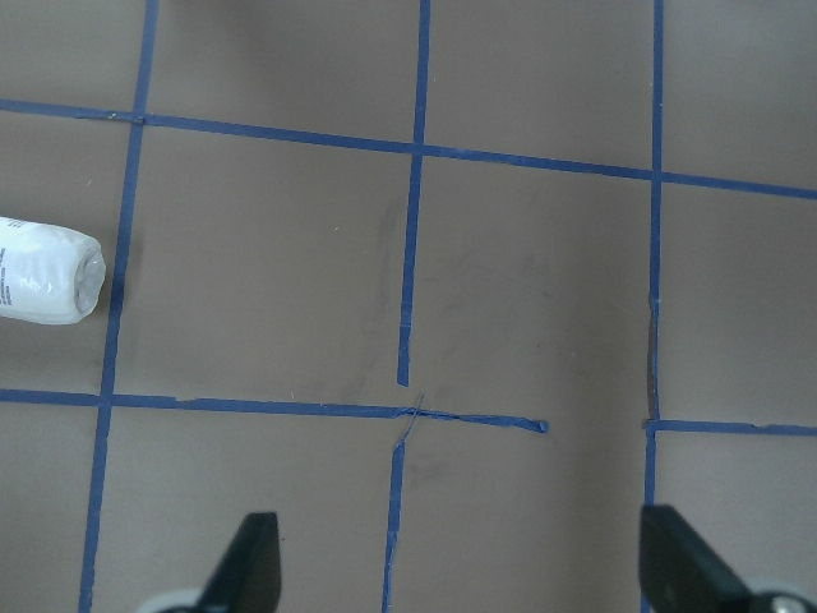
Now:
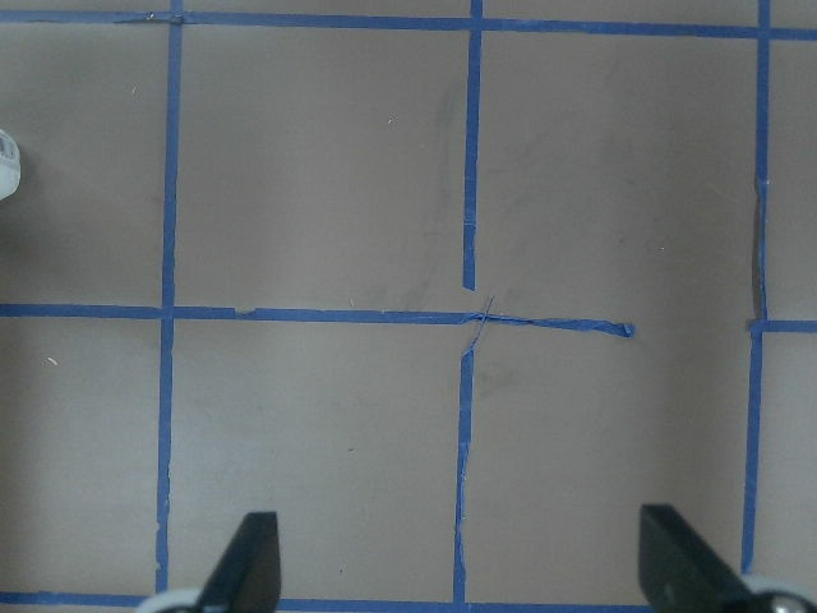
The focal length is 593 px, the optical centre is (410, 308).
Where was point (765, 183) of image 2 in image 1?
[657, 301]
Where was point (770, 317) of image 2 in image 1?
[662, 417]
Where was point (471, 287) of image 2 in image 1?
[405, 384]
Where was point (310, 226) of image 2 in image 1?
[256, 321]
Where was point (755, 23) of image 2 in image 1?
[649, 167]
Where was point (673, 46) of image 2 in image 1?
[583, 181]
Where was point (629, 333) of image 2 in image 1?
[544, 430]
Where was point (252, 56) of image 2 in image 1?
[209, 161]
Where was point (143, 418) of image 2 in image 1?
[71, 506]
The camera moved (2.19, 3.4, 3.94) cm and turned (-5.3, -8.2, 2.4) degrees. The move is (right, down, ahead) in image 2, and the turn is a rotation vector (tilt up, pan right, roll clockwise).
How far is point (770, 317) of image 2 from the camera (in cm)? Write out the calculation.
In image 1: (662, 417)
Lens distortion: small
Without the rotation = (662, 417) rotated by (5.3, 8.2, -2.4) degrees = (769, 354)
Shift in y = 354 - 317 = 37 px
Pixels from centre = 354 - 308 = 46 px
Depth = (focal length · move down - pixels from centre · move ahead) / shift = (593 · 3.4 - 46 · 3.94) / 37 = (2016.2 - 181.24) / 37 = 1834.96 / 37 = 49.6 cm
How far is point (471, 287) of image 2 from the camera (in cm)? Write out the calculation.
In image 1: (405, 384)
Lens distortion: small
Without the rotation = (405, 384) rotated by (5.3, 8.2, -2.4) degrees = (492, 327)
Shift in y = 327 - 287 = 40 px
Pixels from centre = 327 - 308 = 19 px
Depth = (focal length · move down - pixels from centre · move ahead) / shift = (593 · 3.4 - 19 · 3.94) / 40 = (2016.2 - 74.86) / 40 = 1941.34 / 40 = 48.5 cm
